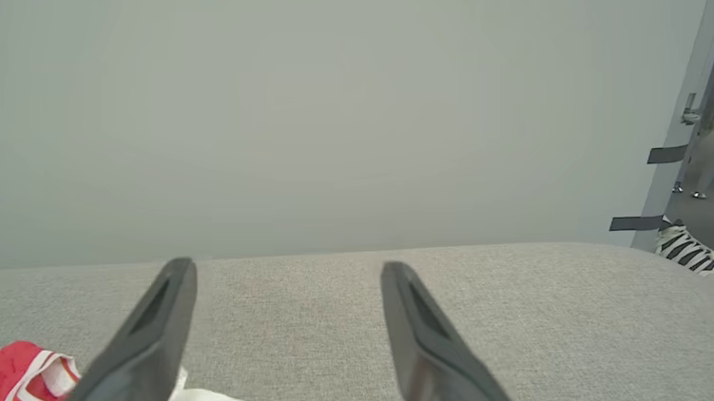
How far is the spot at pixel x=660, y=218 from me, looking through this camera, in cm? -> 67.8 cm
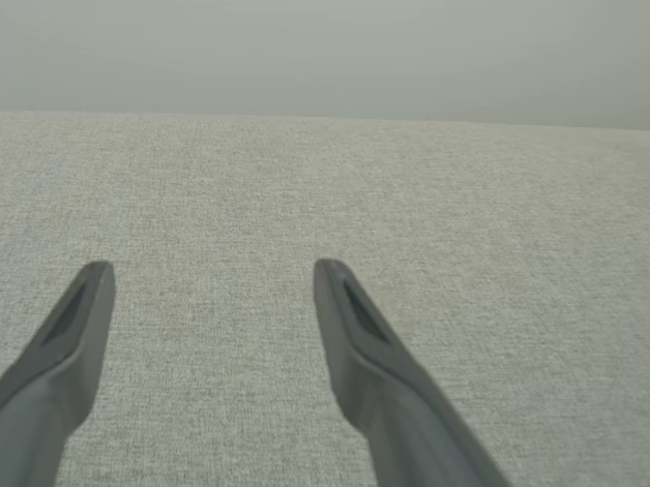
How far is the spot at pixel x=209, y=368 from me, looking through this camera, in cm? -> 19.7 cm
